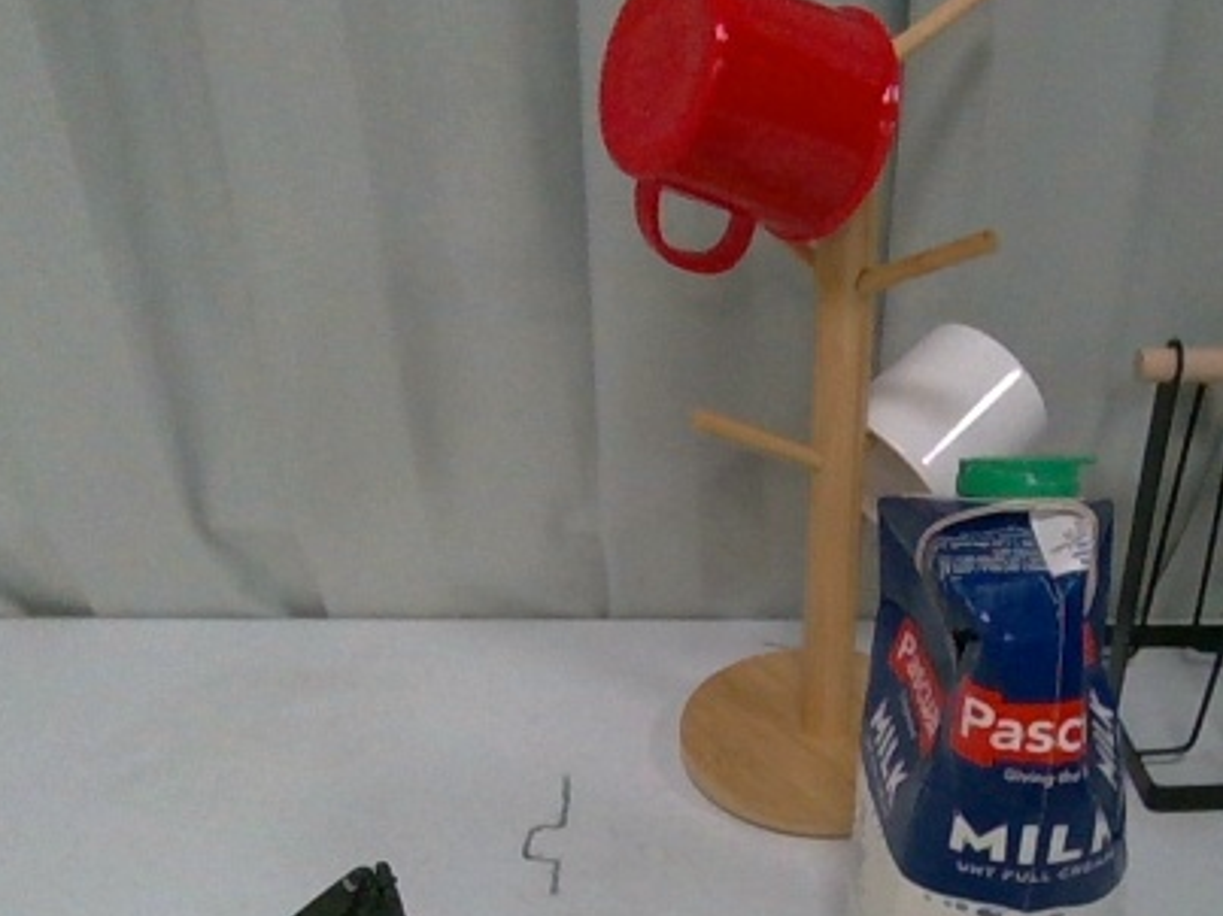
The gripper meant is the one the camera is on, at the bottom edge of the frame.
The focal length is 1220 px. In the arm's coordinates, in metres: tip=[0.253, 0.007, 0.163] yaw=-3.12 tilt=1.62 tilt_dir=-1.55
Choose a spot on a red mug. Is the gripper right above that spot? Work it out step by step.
Red mug: pixel (757, 83)
Where the gripper would land: below the image
Offset right in the image ≈ -0.011 m
Offset up in the image ≈ 0.293 m
Image right, in the arm's axes = (cos(yaw), sin(yaw)) = (cos(-3.12), sin(-3.12)) = (-1.000, -0.022)
Image up, in the arm's axes = (-sin(yaw), cos(yaw)) = (0.022, -1.000)
Move = offset right · image right + offset up · image up = -0.011 · (-1.000, -0.022) + 0.293 · (0.022, -1.000) = (0.017, -0.293) m
Target = tip + move = (0.253, 0.007) + (0.017, -0.293) = (0.270, -0.286) m
Distance to move = √(0.017² + (-0.293)²) = 0.293 m
Lined up (within 0.02 m)? 0.293 ≥ 0.02, so no
